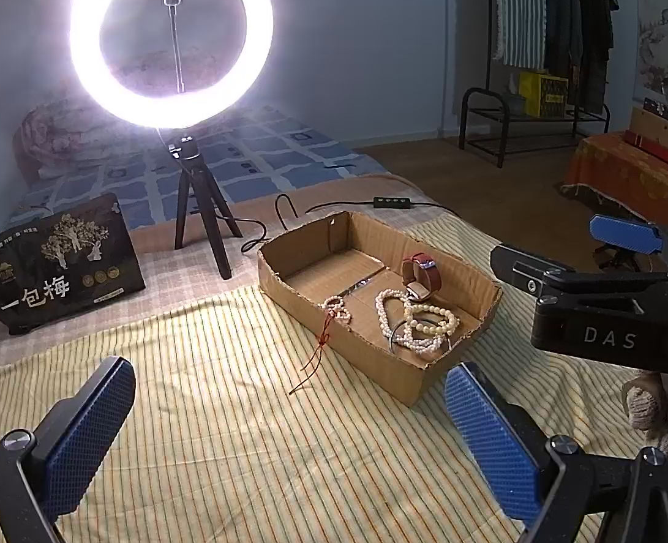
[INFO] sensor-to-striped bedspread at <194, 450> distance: 30.3 centimeters
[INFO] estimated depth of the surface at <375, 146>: 210.5 centimeters
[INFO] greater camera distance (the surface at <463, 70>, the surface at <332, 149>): the surface at <463, 70>
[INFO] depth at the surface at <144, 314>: 45.2 centimeters
